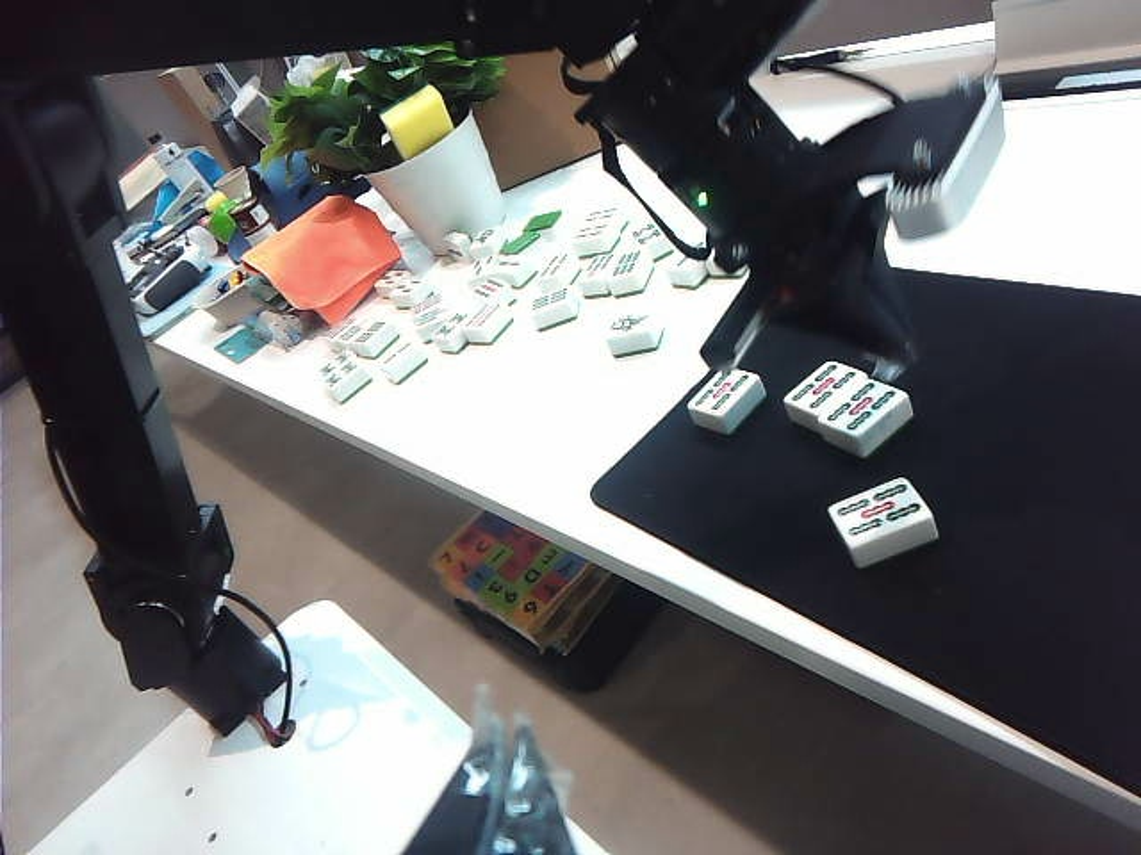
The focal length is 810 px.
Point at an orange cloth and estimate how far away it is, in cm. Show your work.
Location: (332, 252)
Edge pixels: (285, 296), (367, 209)
Apparent size = √((367 - 285)² + (296 - 209)²) = 120 px
Real size ≈ 15.4 cm
Distance = focal length · real size / apparent size = 810 · 15.4 / 120 = 104.0 cm
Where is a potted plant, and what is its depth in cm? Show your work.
Location: (446, 193)
Edge pixels: (266, 147), (484, 147)
Apparent size = 484 - 266 = 218 px
Real size ≈ 25.0 cm
Distance = focal length · real size / apparent size = 810 · 25.0 / 218 = 92.9 cm
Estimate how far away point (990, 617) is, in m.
0.380
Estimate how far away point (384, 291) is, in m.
0.996
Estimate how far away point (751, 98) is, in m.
0.369
